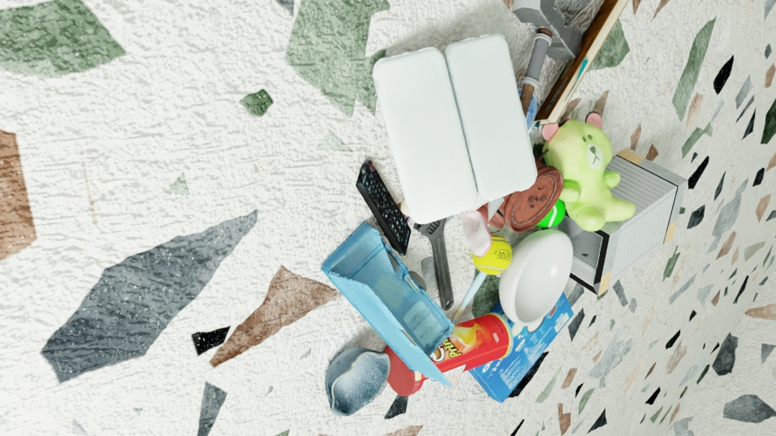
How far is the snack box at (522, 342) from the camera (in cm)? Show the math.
Edge pixels: (564, 293), (484, 390)
Physical size across the line of sight ~ 24.2 cm
Size in the image = sqrt((564 - 484)**2 + (390 - 293)**2) = 126 px
Focal length ~ 740 px
Depth = focal length * physical size / size in the image = 740 * 24.2 / 126 = 142.1 cm
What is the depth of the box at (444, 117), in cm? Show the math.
Edge pixels: (429, 47), (468, 212)
Physical size across the line of sight ~ 20.9 cm
Size in the image = sqrt((468 - 429)**2 + (212 - 47)**2) = 170 px
Depth = focal length * physical size / size in the image = 740 * 20.9 / 170 = 91.0 cm
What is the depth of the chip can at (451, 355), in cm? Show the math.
Edge pixels: (387, 377), (511, 336)
Physical size across the line of sight ~ 21.2 cm
Size in the image = sqrt((511 - 387)**2 + (377 - 336)**2) = 131 px
Depth = focal length * physical size / size in the image = 740 * 21.2 / 131 = 119.8 cm
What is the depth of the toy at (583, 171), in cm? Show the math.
Edge pixels: (553, 123), (596, 231)
Physical size across the line of sight ~ 19.5 cm
Size in the image = sqrt((596 - 553)**2 + (231 - 123)**2) = 116 px
Depth = focal length * physical size / size in the image = 740 * 19.5 / 116 = 124.4 cm
